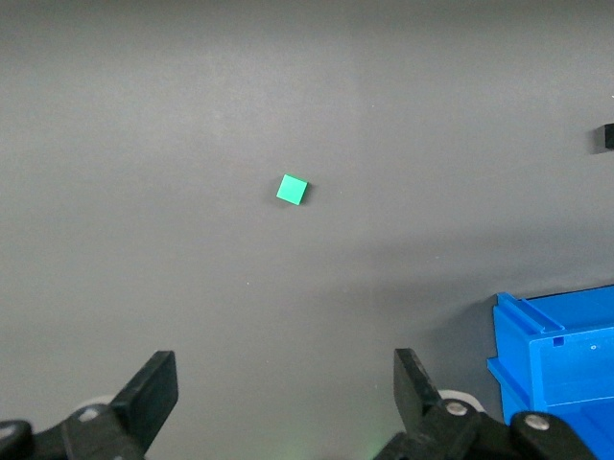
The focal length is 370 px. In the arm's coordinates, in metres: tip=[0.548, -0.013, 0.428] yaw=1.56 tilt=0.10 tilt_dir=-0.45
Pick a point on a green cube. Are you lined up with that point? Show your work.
Green cube: pixel (294, 189)
Where the gripper would land: (314, 225)
Gap right in the image ≈ -0.028 m
Gap up in the image ≈ 0.061 m
Image right, in the arm's axes = (cos(yaw), sin(yaw)) = (cos(1.56), sin(1.56)) = (0.011, 1.000)
Image up, in the arm's axes = (-sin(yaw), cos(yaw)) = (-1.000, 0.011)
Move = gap right * image right + gap up * image up = -0.028 * (0.011, 1.000) + 0.061 * (-1.000, 0.011) = (-0.061, -0.027) m
Goal = tip + move = (0.548, -0.013) + (-0.061, -0.027) = (0.487, -0.040) m
Distance to move = sqrt((-0.061)^2 + (-0.027)^2) = 0.067 m
Lined up (within 0.02 m)? 0.067 >= 0.02, so no
